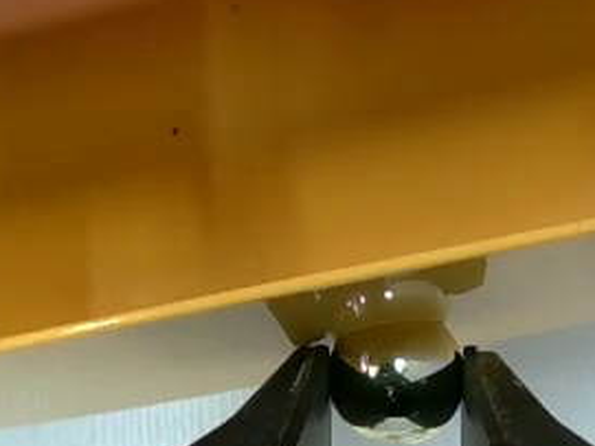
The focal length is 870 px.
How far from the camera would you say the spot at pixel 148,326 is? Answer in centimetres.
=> 12.1cm
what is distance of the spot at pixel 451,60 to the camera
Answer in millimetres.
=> 188mm
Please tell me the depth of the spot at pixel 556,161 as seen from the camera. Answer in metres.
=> 0.177m
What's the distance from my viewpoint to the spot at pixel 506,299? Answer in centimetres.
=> 14.0cm
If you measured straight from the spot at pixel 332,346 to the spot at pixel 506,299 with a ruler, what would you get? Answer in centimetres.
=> 2.9cm
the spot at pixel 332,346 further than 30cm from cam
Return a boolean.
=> false
